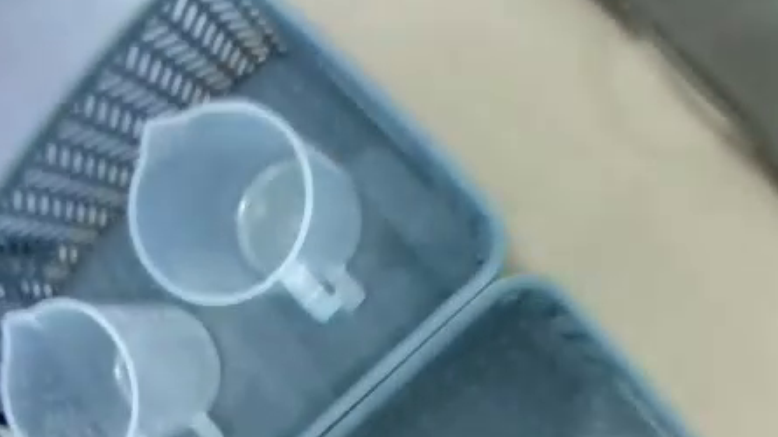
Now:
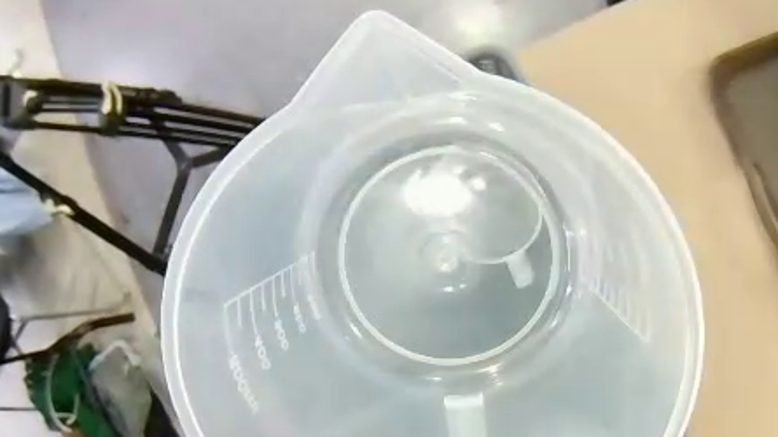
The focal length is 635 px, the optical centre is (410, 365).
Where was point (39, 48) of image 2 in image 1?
out of view
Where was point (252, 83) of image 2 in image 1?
hidden
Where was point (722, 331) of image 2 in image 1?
[692, 273]
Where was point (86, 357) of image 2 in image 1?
out of view
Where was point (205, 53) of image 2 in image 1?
hidden
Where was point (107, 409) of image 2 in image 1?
out of view
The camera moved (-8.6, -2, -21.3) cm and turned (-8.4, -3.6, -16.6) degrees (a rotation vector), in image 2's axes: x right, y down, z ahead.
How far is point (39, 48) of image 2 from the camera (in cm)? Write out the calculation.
Match in image 1: out of view, so can't triangulate
Depth ≈ 174.7 cm
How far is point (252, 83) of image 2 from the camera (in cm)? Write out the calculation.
Match in image 1: hidden, so can't triangulate
Depth ≈ 157.4 cm
